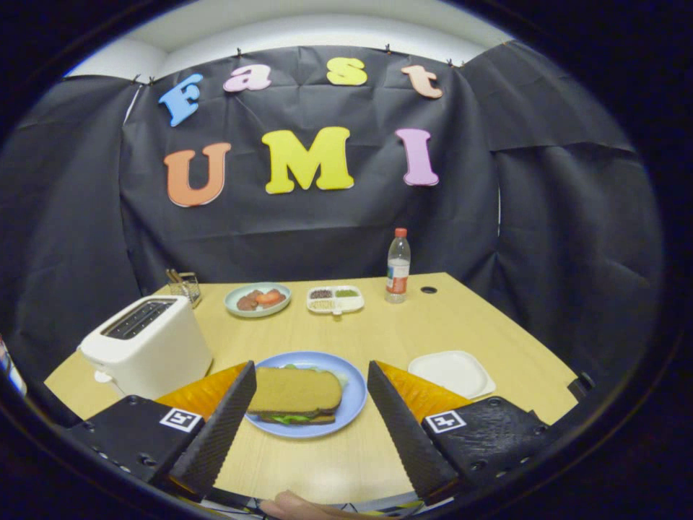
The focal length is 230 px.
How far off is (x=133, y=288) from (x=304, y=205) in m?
0.957

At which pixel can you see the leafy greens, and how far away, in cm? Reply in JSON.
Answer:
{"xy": [289, 418], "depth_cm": 22.5}

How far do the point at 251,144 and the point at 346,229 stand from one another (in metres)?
0.575

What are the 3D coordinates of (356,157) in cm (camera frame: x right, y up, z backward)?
(5.0, 48.0, -86.3)

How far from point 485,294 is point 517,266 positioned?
27.5cm

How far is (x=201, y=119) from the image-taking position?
0.690 m

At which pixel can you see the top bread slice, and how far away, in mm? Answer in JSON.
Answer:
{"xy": [294, 390], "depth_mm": 270}

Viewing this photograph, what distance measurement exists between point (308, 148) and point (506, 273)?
3.588 feet

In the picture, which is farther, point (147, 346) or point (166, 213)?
point (166, 213)

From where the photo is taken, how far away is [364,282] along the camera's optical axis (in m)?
0.848

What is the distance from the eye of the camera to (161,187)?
0.735m

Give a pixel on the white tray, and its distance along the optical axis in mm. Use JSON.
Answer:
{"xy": [451, 372], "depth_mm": 341}

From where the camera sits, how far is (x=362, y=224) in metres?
0.941

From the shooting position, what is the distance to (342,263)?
0.966 meters

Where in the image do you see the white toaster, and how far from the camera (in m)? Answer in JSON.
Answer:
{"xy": [147, 347], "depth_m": 0.189}

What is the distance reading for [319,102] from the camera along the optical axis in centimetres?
76.1

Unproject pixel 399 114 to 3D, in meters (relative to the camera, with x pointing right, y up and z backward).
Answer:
(0.259, 0.742, -0.819)

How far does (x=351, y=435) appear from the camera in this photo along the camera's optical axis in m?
0.223

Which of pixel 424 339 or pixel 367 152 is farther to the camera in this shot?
pixel 367 152

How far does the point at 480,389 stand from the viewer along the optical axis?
0.277 m

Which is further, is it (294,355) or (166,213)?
(166,213)
